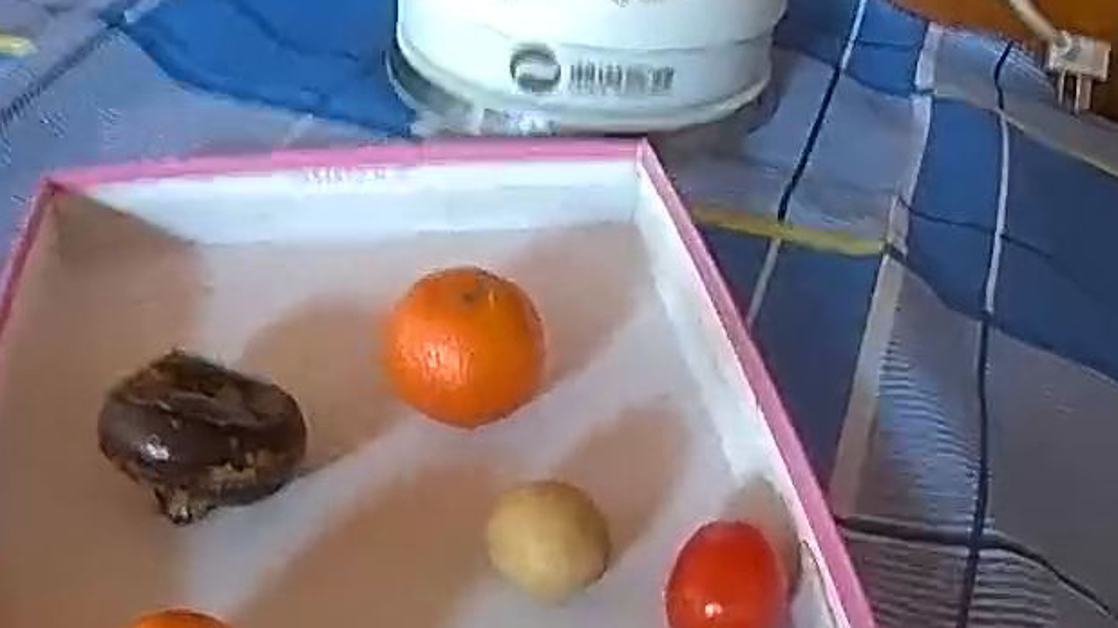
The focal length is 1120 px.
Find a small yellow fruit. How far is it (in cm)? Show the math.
Pixel: (541, 532)
Edge pixels: (504, 495), (590, 581)
Span in pixels = √((590 - 504)² + (581 - 495)²) = 122 px
True span ≈ 2.6 cm
Depth = focal length × true span / span in pixels = 1120 × 2.6 / 122 = 23.9 cm
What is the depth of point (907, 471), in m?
0.267
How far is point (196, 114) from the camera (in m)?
0.406
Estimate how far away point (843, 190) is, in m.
0.369
